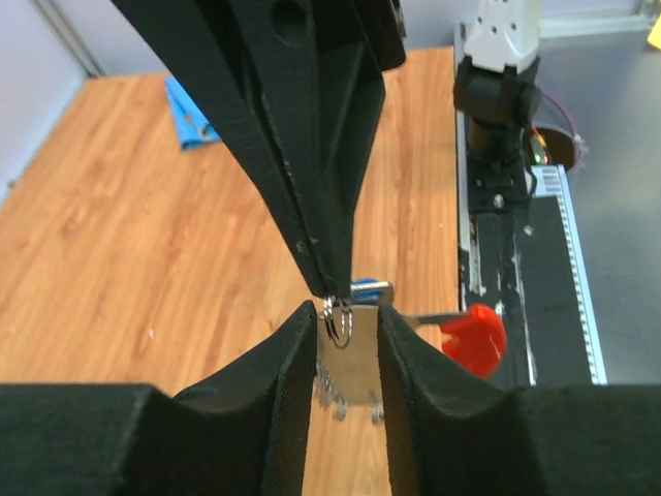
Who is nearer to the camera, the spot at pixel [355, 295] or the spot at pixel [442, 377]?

the spot at pixel [442, 377]

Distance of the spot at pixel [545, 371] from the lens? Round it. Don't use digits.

forty-one centimetres

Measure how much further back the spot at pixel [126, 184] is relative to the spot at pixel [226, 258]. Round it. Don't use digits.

twelve centimetres

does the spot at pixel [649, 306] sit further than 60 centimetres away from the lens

no

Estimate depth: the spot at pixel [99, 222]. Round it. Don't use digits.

sixty-five centimetres

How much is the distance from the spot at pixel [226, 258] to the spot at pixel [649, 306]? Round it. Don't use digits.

forty-seven centimetres

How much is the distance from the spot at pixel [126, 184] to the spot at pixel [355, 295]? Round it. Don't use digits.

sixty-three centimetres

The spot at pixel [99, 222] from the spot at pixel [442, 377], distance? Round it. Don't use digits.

sixty-eight centimetres

